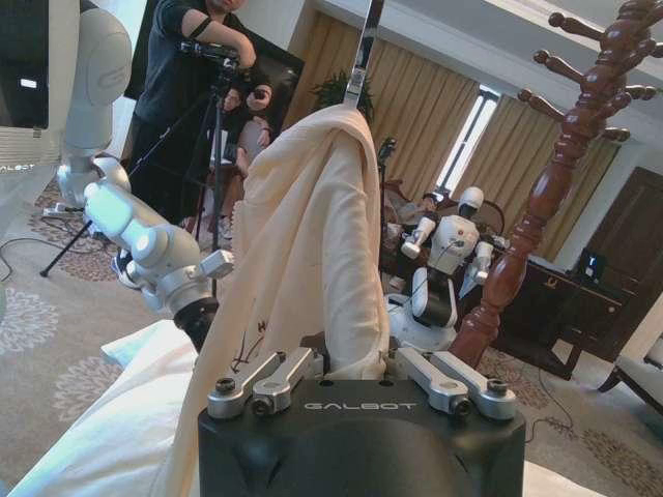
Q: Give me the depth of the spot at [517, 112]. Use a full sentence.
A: From where the picture was taken, the spot at [517, 112] is about 15.2 feet away.
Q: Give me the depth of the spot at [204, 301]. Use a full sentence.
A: From where the picture was taken, the spot at [204, 301] is about 1.9 feet away.
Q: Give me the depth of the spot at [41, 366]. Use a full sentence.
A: From where the picture was taken, the spot at [41, 366] is about 4.5 feet away.
